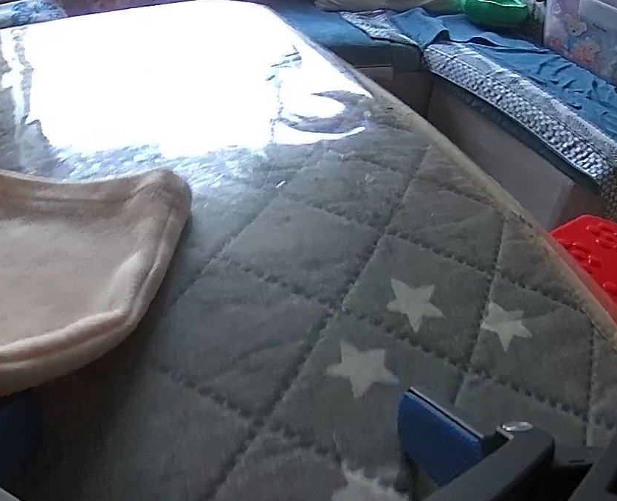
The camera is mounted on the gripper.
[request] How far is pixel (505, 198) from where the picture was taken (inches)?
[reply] Its depth is about 11 inches.
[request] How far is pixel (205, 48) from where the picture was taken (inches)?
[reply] Its depth is about 16 inches.
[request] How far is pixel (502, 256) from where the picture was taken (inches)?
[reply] Its depth is about 9 inches.
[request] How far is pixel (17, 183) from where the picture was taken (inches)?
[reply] Its depth is about 9 inches.
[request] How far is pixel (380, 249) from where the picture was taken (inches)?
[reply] Its depth is about 9 inches.
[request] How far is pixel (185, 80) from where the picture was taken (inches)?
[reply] Its depth is about 14 inches.
